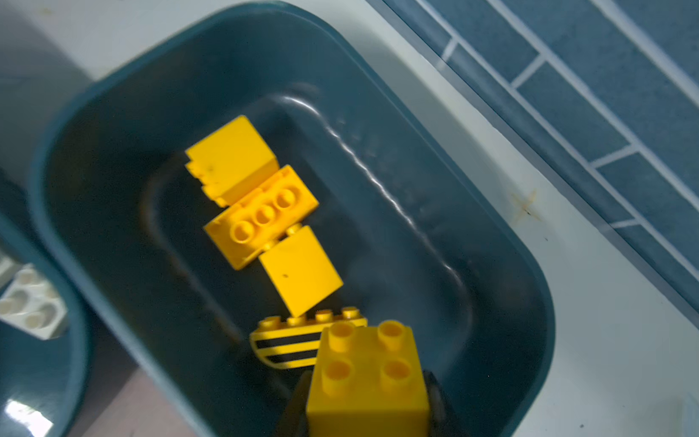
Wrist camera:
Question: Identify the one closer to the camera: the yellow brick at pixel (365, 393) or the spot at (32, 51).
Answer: yellow brick at pixel (365, 393)

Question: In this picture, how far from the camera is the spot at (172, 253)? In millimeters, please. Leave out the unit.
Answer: 187

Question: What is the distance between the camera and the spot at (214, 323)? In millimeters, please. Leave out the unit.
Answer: 178

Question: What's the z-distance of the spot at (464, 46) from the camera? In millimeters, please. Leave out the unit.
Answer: 250

